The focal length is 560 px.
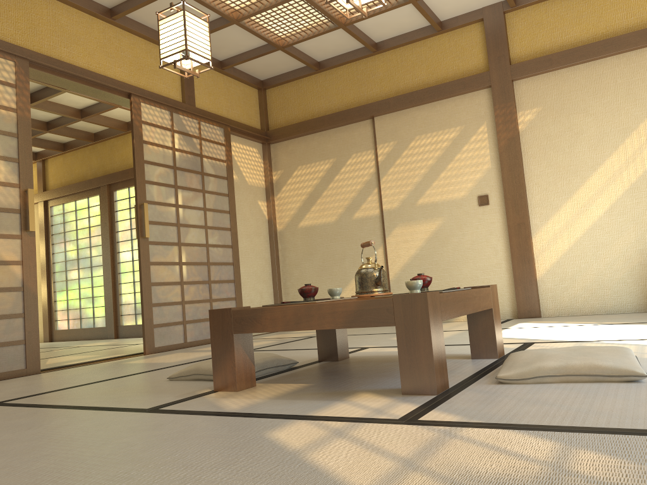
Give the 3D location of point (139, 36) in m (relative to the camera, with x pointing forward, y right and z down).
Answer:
(5.20, -1.70, -1.91)

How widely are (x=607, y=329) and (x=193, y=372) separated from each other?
8.32 feet

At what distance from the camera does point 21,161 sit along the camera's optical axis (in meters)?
3.95

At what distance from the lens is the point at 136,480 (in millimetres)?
1243

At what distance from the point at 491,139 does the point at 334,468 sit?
4.72 meters

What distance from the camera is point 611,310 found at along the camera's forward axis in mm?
4813

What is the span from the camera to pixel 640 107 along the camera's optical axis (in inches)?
187

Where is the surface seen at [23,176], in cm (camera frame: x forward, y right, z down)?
(395, -211, -47)

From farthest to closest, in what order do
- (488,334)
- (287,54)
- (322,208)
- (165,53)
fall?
(322,208), (287,54), (165,53), (488,334)

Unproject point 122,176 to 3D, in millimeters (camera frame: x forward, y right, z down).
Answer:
(7932, -2840, -935)

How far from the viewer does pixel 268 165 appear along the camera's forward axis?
6639 millimetres

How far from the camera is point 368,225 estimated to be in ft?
19.9

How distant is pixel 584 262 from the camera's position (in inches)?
194

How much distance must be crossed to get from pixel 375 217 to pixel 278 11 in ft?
7.44

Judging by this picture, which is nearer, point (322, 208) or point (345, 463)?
point (345, 463)

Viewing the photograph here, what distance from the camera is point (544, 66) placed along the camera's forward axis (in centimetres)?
510

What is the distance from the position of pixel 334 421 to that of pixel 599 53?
4.55 m

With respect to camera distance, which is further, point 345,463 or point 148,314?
point 148,314

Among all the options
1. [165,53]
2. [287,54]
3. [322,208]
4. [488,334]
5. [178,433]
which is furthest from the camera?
[322,208]

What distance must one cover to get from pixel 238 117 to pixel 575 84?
350cm

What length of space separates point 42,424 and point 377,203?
4.45 meters

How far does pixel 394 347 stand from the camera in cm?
355

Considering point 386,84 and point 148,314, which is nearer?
point 148,314
